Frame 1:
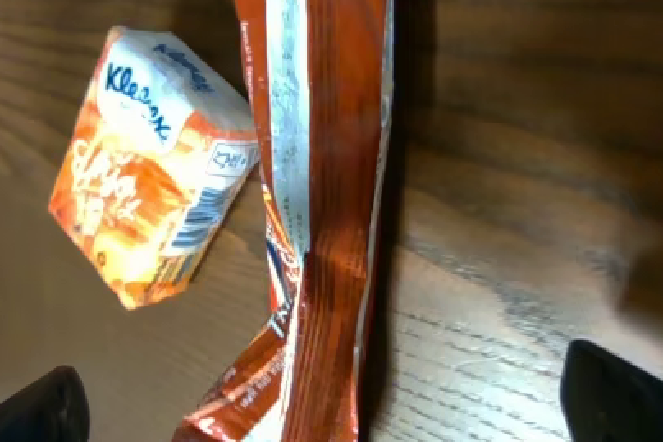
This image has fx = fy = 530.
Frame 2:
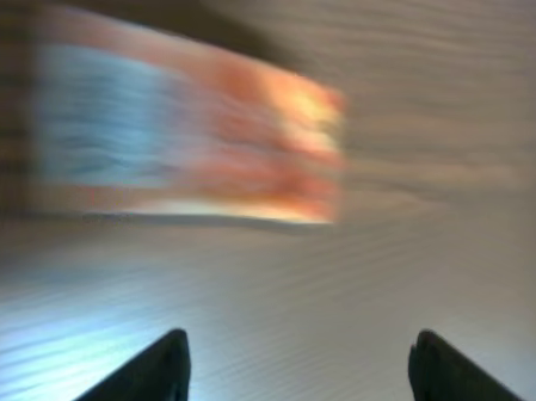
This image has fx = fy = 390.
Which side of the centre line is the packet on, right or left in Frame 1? left
